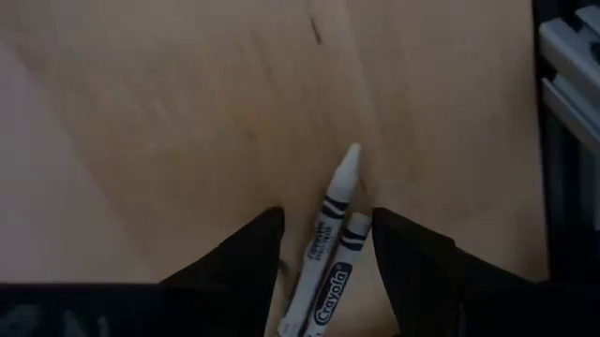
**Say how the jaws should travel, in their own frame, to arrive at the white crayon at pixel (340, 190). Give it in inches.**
About 0.1 inches to the right, 0.5 inches up and 0.0 inches back.

